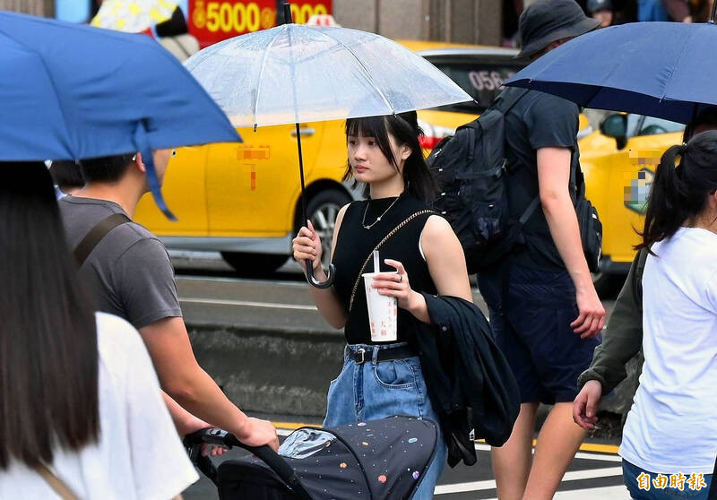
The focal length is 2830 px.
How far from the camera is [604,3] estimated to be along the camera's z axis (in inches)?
1079

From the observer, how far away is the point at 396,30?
111 feet

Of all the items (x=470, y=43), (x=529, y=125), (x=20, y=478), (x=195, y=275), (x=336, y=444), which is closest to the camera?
(x=20, y=478)

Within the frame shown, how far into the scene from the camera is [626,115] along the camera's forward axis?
2016cm

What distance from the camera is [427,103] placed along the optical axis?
26.9 ft

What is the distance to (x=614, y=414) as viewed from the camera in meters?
14.0

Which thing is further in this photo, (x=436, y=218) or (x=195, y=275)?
(x=195, y=275)

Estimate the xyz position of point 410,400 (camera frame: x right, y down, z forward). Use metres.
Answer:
(0.14, 0.41, 7.70)

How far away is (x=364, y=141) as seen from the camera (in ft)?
26.6

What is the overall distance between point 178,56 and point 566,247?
22.4 meters

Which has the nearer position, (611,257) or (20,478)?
(20,478)

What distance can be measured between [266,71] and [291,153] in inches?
587

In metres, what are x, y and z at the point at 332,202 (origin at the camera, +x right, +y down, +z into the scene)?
(-0.21, -0.39, 23.25)

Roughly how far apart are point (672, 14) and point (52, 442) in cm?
2499

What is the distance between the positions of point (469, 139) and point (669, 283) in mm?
2757

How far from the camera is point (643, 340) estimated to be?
23.3 ft

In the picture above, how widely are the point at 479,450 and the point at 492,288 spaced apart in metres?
3.85

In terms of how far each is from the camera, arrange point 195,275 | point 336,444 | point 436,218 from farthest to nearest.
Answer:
point 195,275 > point 436,218 > point 336,444

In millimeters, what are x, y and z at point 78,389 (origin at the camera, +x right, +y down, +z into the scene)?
(-392, 195, 3967)

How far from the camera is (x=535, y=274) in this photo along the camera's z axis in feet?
31.4

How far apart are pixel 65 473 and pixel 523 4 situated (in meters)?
29.4

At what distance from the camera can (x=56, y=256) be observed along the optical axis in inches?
162

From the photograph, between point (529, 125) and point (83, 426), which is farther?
point (529, 125)
